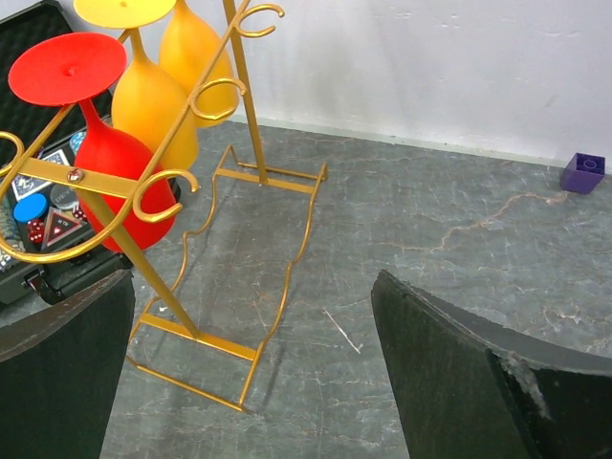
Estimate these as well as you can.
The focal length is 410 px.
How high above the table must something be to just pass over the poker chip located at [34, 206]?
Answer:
About 62 mm
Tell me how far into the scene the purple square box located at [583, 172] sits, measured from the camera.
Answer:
About 514 mm
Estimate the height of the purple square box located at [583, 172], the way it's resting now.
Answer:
About 43 mm
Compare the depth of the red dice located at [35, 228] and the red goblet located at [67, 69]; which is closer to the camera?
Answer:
The red goblet
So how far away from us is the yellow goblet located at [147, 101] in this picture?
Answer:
About 363 mm
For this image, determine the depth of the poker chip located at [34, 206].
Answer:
About 600 mm
